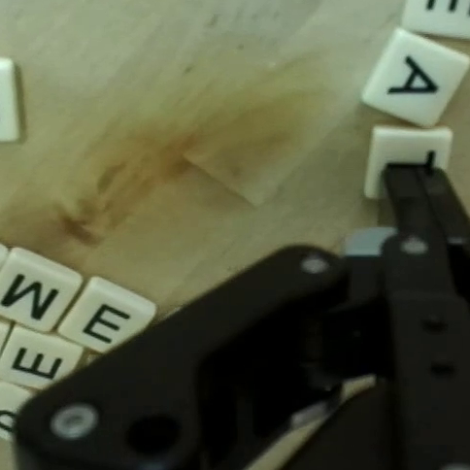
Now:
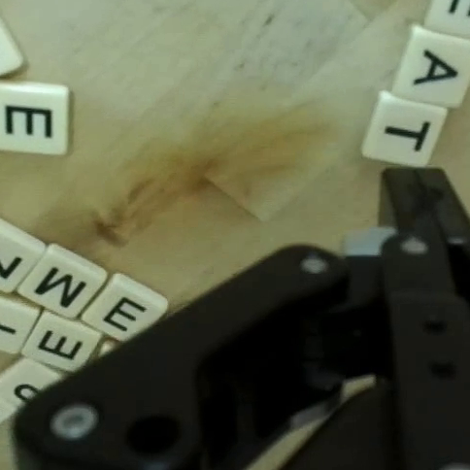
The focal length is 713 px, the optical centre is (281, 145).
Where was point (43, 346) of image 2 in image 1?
[17, 365]
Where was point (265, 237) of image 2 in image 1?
[261, 224]
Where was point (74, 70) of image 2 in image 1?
[17, 38]
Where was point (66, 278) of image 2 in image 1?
[35, 285]
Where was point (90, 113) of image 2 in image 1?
[42, 88]
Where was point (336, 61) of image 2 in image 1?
[326, 8]
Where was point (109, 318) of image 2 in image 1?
[89, 330]
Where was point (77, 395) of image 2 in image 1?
on the gripper
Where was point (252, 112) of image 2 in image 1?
[232, 76]
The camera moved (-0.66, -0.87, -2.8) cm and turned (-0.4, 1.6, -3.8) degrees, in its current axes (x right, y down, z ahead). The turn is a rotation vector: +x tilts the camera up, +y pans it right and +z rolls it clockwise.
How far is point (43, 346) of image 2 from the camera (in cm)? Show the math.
In image 1: (17, 365)
Lens distortion: small
Corrected for the turn = (17, 365) rotated by (0.4, -1.6, 3.8) degrees = (-19, 343)
Shift in x = -19 − 43 = -62 px
Pixels from centre = -19 − 281 = -300 px
Depth = (focal length × move right − pixels from centre × move ahead) / shift = (713 × (-0.66) − (-300) × (-2.8)) / (-62) = (-470.58 − 840) / (-62) = -1310.58 / (-62) = 21.1 cm
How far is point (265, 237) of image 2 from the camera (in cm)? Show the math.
In image 1: (261, 224)
Lens distortion: small
Corrected for the turn = (261, 224) rotated by (0.4, -1.6, 3.8) degrees = (236, 217)
Shift in x = 236 − 265 = -29 px
Pixels from centre = 236 − 281 = -45 px
Depth = (focal length × move right − pixels from centre × move ahead) / shift = (713 × (-0.66) − (-45) × (-2.8)) / (-29) = (-470.58 − 126) / (-29) = -596.58 / (-29) = 20.6 cm
